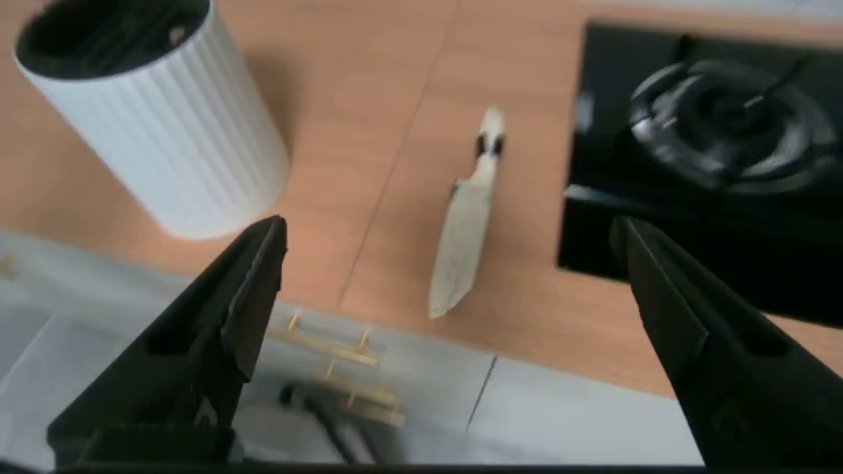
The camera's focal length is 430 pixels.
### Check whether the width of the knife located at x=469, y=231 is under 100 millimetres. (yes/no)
yes

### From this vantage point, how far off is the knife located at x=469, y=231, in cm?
43.1 centimetres

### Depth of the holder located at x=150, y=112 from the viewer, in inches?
12.4 inches

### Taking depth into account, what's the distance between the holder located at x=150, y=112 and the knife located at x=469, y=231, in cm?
28.7 centimetres

